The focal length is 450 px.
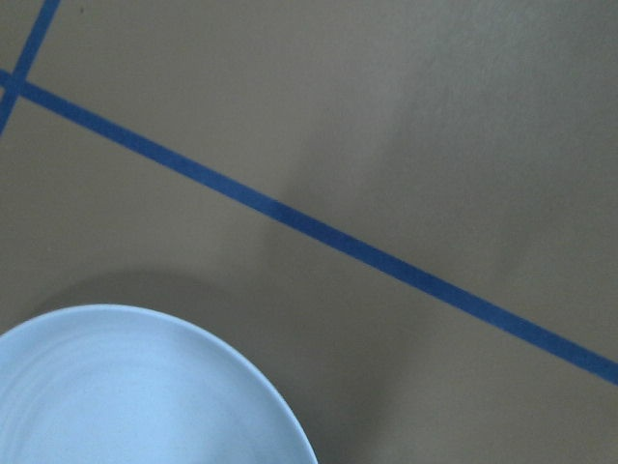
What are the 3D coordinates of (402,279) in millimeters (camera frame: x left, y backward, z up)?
(-47, -230, -25)

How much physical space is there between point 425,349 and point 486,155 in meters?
0.103

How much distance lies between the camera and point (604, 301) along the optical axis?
21.6 cm

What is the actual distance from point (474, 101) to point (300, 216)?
0.346ft

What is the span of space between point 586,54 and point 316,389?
0.216 metres

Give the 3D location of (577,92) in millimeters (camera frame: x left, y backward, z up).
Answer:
(-131, -218, 68)

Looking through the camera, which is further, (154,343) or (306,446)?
(154,343)

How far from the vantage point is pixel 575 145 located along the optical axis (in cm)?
21.8

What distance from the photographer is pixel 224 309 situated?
24.2 centimetres

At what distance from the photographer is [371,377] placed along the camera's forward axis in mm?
231

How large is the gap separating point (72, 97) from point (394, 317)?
0.218m

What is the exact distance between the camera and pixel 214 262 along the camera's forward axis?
243 mm

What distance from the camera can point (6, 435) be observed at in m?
0.248

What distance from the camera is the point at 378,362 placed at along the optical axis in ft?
0.757

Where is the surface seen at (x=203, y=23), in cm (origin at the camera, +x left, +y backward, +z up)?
(5.9, -24.5, 11.3)

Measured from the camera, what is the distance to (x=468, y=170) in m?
0.225

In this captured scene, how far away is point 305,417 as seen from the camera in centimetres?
23.6

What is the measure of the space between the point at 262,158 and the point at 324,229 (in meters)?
0.051

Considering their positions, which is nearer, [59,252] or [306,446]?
[306,446]

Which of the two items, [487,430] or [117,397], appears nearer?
[487,430]

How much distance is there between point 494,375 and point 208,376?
0.482 feet
